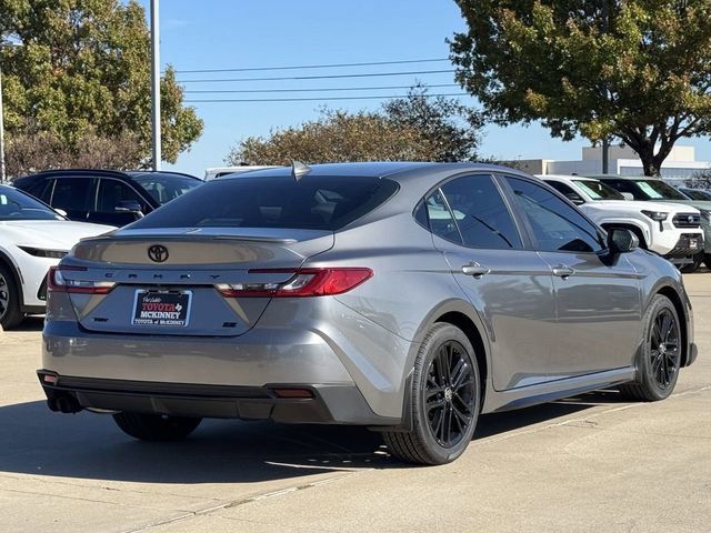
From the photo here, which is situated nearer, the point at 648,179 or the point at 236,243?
the point at 236,243

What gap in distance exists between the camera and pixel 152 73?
915 inches

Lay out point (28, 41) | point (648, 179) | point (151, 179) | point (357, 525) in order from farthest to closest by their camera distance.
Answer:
point (28, 41) > point (648, 179) > point (151, 179) > point (357, 525)

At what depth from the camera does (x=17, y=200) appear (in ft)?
45.9

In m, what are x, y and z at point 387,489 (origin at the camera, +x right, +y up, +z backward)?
(0.15, -1.08, -5.92)

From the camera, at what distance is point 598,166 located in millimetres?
79500

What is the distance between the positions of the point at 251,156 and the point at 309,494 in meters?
48.2

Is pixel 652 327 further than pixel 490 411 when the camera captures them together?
Yes

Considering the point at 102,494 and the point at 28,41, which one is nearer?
the point at 102,494

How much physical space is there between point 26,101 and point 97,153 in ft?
14.2

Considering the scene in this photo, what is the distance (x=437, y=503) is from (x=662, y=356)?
3.44 m

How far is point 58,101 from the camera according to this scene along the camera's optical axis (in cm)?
4344

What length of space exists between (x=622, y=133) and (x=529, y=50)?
3.45m

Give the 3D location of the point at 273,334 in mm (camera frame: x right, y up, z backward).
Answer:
(-381, -319, -5691)

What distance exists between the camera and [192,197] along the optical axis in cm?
709

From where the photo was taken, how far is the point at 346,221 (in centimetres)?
620

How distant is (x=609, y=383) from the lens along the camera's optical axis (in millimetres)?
7844

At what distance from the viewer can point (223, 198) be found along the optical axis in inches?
271

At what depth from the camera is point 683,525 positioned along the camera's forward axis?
525cm

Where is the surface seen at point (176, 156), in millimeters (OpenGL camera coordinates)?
(-6844, 4217, -46531)

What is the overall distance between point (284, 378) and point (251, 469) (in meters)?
1.00

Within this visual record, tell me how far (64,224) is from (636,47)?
19.9 metres

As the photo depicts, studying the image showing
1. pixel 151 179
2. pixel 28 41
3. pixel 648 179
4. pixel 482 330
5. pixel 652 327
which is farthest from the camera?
pixel 28 41
